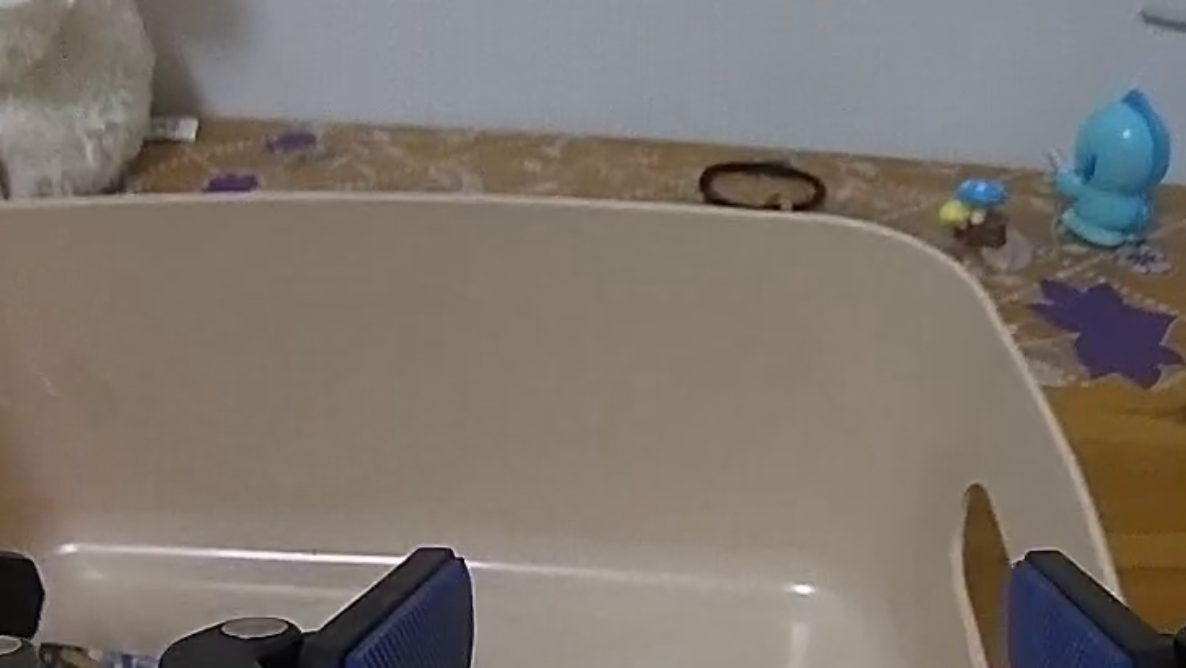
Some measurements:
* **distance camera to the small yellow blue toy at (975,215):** 531 mm
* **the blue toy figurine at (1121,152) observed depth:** 521 mm
